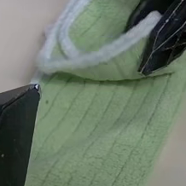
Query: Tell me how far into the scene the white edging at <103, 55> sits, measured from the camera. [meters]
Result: 0.228 meters.
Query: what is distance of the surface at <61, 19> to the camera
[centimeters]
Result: 27.8 centimeters.
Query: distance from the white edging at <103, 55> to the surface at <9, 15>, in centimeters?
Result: 13.0 centimeters.
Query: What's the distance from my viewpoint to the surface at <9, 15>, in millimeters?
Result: 316 millimeters.
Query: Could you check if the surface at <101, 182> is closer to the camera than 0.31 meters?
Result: Yep.
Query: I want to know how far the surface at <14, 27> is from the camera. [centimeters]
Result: 30.3 centimeters.
